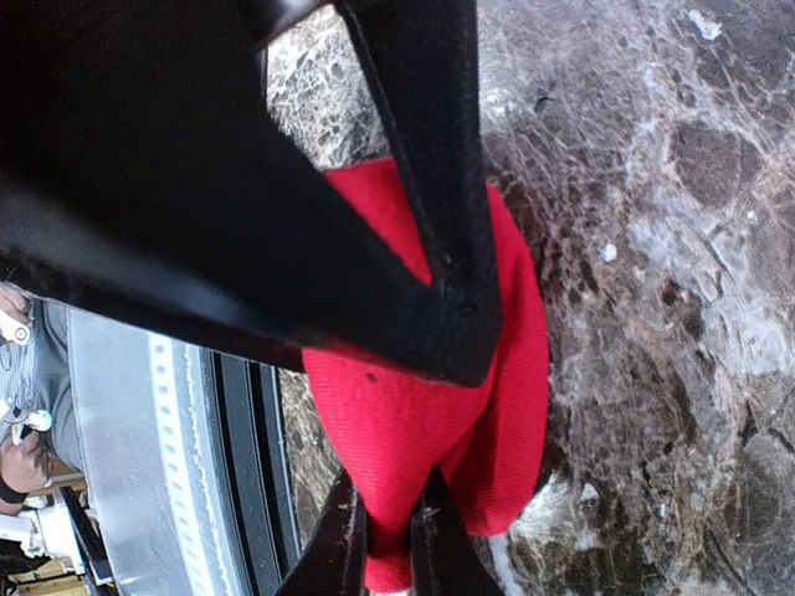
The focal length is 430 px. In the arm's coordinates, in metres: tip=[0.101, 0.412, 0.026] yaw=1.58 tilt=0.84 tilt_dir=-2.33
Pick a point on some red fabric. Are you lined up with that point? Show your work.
Red fabric: at (395, 425)
Going straight down, the gripper lands at: (435, 428)
Gap right in the picture ≈ 0.010 m, ignoring height (the point only appears left of the landing spot because of the viewpoint)
Gap up in the picture ≈ 0.012 m
Picture right, in the arm's axes = (cos(yaw), sin(yaw)) = (cos(1.58), sin(1.58)) = (-0.009, 1.000)
Picture up, in the arm's axes = (-sin(yaw), cos(yaw)) = (-1.000, -0.009)
Move = gap right * picture right + gap up * picture up = 0.010 * (-0.009, 1.000) + 0.012 * (-1.000, -0.009) = (-0.012, 0.010) m
Target = tip + move = (0.101, 0.412) + (-0.012, 0.010) = (0.089, 0.422) m
Length of the move = sqrt((-0.012)^2 + 0.010^2) = 0.016 m
Lined up (within 0.02 m)? 0.016 < 0.02, so yes
